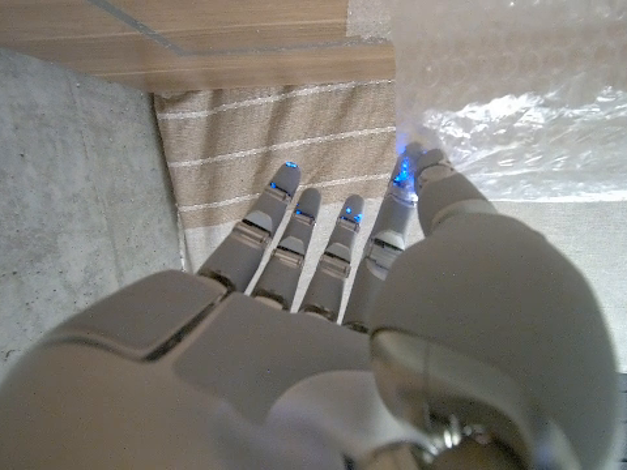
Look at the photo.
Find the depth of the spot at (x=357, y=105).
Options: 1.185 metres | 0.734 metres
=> 0.734 metres
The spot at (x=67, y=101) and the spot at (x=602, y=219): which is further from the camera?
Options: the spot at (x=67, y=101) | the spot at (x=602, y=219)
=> the spot at (x=602, y=219)
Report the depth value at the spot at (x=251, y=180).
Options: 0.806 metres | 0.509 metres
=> 0.806 metres
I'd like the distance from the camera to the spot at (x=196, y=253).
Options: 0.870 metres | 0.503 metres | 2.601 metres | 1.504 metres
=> 0.870 metres
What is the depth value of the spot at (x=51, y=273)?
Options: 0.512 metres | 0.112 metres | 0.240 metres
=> 0.512 metres
